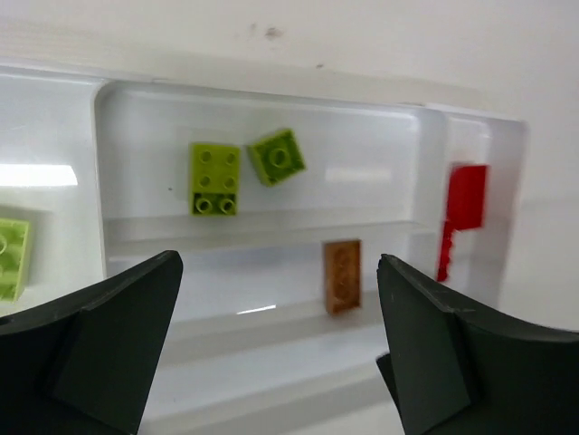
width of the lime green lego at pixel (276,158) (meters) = 0.035
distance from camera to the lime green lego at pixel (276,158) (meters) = 0.251
